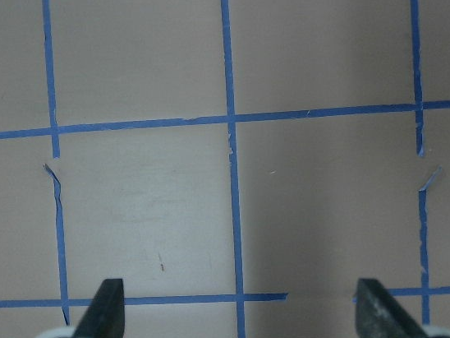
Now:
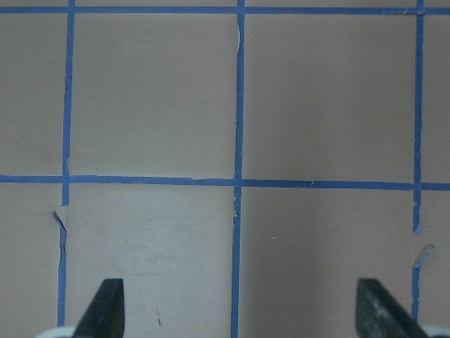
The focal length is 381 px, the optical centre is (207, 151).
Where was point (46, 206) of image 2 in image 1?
[37, 160]
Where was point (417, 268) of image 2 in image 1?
[423, 191]
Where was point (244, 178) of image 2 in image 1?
[237, 113]
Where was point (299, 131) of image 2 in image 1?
[290, 60]
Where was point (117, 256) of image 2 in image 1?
[114, 205]
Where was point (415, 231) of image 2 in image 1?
[419, 153]
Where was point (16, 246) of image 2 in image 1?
[11, 202]
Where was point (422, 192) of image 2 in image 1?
[424, 111]
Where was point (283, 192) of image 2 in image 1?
[279, 124]
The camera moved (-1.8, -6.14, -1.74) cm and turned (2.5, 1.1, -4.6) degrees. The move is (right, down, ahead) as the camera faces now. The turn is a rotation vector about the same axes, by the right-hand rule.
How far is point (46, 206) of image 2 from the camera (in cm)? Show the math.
In image 1: (37, 160)
Lens distortion: small
Without the rotation = (37, 160) rotated by (-2.5, -1.1, 4.6) degrees = (27, 163)
Shift in y = 163 - 206 = -43 px
Pixels from centre = 163 - 151 = 12 px
Depth = (focal length × move down - pixels from centre × move ahead) / shift = (381 × (-6.14) - 12 × (-1.74)) / (-43) = (-2339.34 - (-20.88)) / (-43) = -2318.46 / (-43) = 53.9 cm
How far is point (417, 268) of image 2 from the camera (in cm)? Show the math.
In image 1: (423, 191)
Lens distortion: small
Without the rotation = (423, 191) rotated by (-2.5, -1.1, 4.6) degrees = (410, 224)
Shift in y = 224 - 268 = -44 px
Pixels from centre = 224 - 151 = 73 px
Depth = (focal length × move down - pixels from centre × move ahead) / shift = (381 × (-6.14) - 73 × (-1.74)) / (-44) = (-2339.34 - (-127.02)) / (-44) = -2212.32 / (-44) = 50.3 cm
